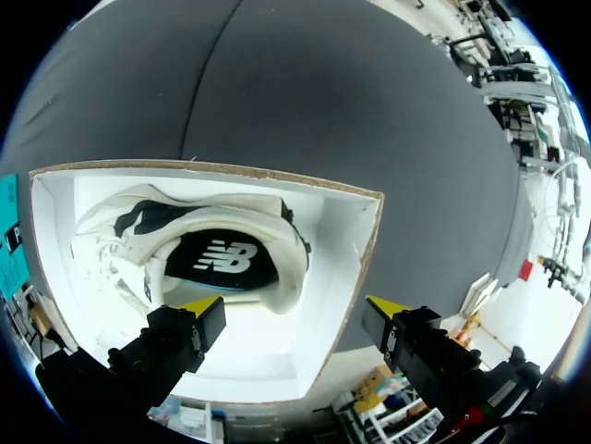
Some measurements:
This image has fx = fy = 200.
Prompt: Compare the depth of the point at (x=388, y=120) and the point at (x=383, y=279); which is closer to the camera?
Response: The point at (x=388, y=120).

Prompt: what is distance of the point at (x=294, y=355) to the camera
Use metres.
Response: About 0.270 m.

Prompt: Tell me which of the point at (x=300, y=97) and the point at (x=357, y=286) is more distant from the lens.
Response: The point at (x=300, y=97).

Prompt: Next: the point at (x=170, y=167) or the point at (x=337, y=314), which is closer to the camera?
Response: The point at (x=170, y=167).

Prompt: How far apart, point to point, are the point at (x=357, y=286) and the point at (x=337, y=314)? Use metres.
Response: About 0.041 m.

